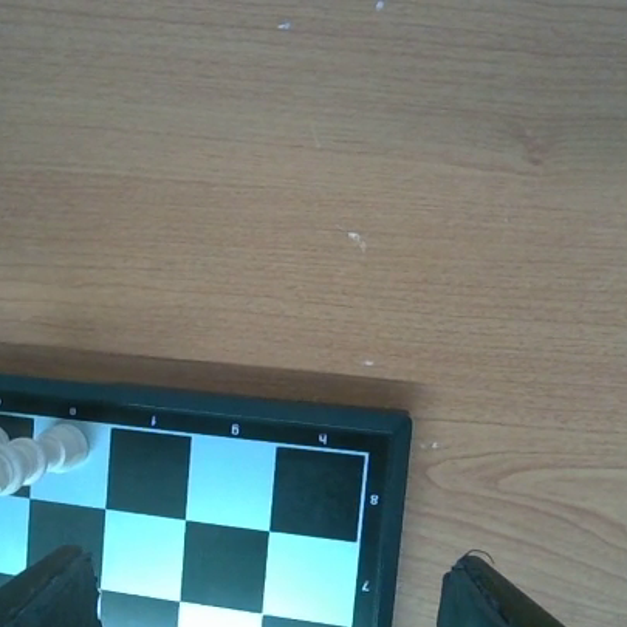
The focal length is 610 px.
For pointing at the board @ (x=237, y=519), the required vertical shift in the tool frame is down.
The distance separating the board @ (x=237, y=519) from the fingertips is 5.1 inches.
